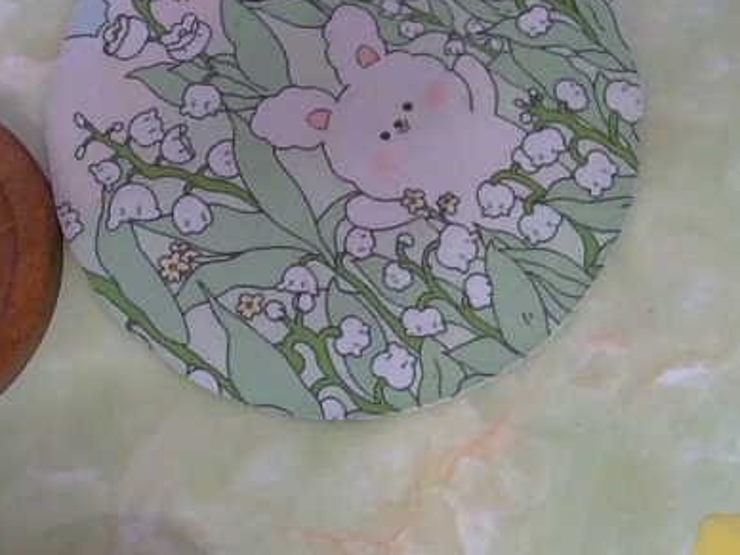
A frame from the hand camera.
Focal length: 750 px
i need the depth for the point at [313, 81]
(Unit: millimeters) 224 millimeters
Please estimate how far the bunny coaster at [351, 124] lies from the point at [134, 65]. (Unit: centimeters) 6.9 centimeters
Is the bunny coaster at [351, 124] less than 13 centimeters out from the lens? no
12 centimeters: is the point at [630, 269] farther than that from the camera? yes
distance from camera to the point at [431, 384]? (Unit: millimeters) 214 millimeters
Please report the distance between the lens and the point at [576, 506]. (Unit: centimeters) 21.4 centimeters
